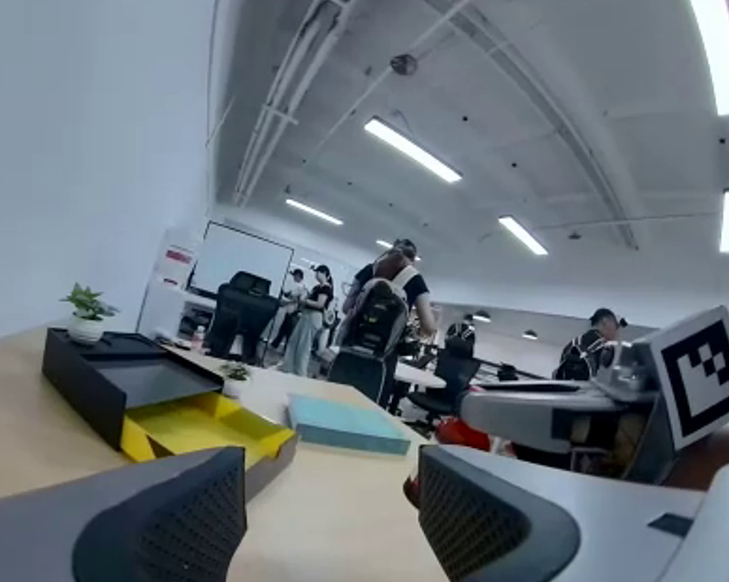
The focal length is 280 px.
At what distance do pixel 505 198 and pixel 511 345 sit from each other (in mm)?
2996

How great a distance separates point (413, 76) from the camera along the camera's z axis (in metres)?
2.808

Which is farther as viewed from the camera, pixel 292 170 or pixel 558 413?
pixel 292 170

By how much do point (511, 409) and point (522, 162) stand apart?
4.511 m

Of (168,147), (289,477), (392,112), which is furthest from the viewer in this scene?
(392,112)

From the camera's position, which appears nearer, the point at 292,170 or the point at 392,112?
the point at 392,112

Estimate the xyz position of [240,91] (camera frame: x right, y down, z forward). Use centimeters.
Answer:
(-145.0, -246.6, 288.4)

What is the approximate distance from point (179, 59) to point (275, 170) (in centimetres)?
491.7

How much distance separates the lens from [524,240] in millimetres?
4165

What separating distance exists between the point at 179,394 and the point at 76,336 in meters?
0.202

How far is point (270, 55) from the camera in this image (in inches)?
100.18

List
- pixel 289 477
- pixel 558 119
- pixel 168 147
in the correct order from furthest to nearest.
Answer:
1. pixel 558 119
2. pixel 168 147
3. pixel 289 477

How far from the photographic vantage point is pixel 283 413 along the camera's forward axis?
23.32 inches

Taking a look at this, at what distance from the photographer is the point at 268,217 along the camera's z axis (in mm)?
5469

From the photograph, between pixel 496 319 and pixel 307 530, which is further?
pixel 496 319

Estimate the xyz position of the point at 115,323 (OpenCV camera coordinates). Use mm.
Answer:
(-1375, 165, 1235)

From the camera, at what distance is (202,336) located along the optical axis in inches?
67.08

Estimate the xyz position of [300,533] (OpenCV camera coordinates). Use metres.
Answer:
(-0.065, 0.270, 0.248)

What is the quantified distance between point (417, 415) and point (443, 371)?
2.683ft

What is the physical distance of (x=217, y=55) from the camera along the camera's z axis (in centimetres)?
133.8

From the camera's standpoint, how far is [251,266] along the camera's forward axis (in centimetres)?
382.2

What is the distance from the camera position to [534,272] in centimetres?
557.0

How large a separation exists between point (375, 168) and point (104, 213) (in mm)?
4745
